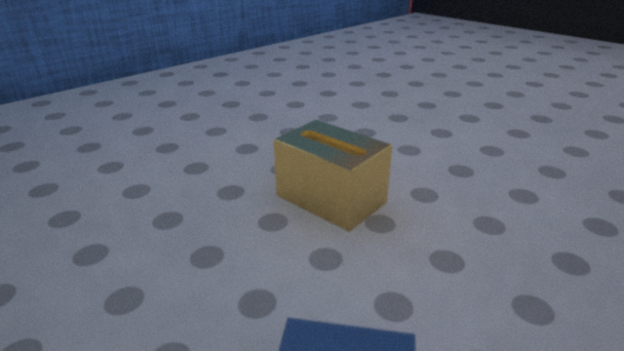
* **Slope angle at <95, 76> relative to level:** 90 degrees
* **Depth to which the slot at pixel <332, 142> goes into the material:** 0.3 cm
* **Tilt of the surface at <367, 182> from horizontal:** 90 degrees
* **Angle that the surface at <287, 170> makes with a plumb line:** 0 degrees
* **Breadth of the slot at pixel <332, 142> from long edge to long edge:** 1.0 cm
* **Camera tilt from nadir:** 59 degrees
